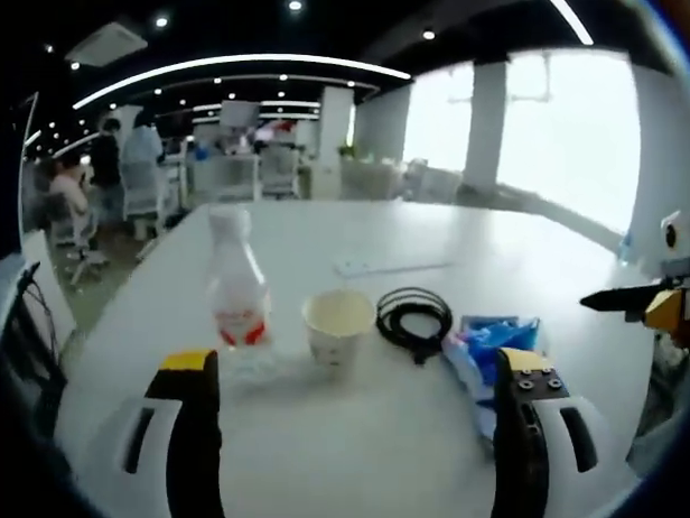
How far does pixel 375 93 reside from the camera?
479.5cm

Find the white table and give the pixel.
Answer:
[323,460]

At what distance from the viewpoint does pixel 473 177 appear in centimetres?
261.5

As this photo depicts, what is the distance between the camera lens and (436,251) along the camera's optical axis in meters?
0.582

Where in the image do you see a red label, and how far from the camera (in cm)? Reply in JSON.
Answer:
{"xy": [255, 334], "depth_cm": 18.7}

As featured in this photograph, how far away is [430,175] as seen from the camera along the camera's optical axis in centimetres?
251.3

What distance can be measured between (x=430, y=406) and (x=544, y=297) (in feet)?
1.348

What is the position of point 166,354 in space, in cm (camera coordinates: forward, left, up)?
(21.9, 22.6, -12.2)

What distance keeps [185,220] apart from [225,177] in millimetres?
1599

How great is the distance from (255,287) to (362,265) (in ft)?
1.051

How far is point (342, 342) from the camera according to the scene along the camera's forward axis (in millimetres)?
203

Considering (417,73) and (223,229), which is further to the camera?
(417,73)

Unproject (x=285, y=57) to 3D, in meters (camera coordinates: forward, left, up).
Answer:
(2.651, 0.985, 3.130)

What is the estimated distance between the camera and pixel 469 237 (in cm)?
71.7

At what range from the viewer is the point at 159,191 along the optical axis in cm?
158.4

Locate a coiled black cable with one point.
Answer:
(413, 317)

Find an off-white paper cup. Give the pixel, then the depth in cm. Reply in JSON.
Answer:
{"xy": [337, 325], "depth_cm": 23.8}

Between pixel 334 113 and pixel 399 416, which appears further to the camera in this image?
pixel 334 113

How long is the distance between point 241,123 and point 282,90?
3342mm

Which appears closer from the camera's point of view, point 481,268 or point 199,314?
point 199,314

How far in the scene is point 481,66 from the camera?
1.977 meters
